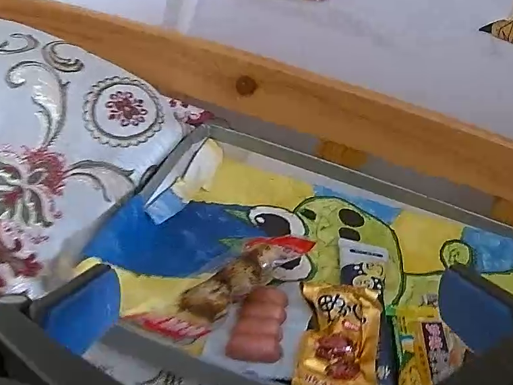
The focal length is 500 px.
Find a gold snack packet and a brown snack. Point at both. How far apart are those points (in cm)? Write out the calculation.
Gold snack packet: pixel (337, 353), depth ≈ 30.3 cm
Brown snack: pixel (243, 347), depth ≈ 29.4 cm
Offset in the image plane ≈ 6.0 cm
Depth offset = 30.3 - 29.4 = 0.9 cm
Straight-line distance = √(offset in the image plane² + depth offset²) = √(6.0² + 0.9²) = 6.1 cm
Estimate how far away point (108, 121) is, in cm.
38.0
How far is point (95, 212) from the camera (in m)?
0.337
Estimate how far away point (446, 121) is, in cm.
45.6
